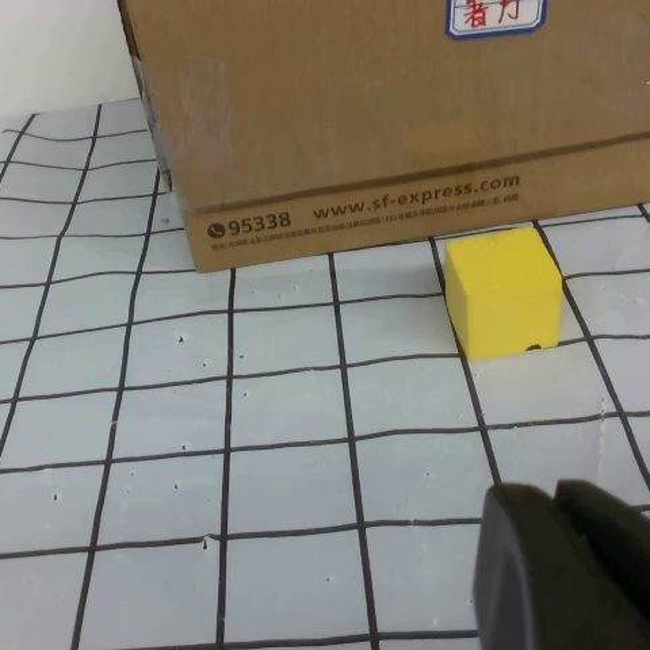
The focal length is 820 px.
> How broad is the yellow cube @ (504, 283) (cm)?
Roughly 4.6cm.
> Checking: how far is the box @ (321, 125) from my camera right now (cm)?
Looks like 34.6cm.
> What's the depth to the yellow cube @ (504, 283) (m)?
That's 0.306m.
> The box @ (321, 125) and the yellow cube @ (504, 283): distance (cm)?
Best guess: 10.2cm.
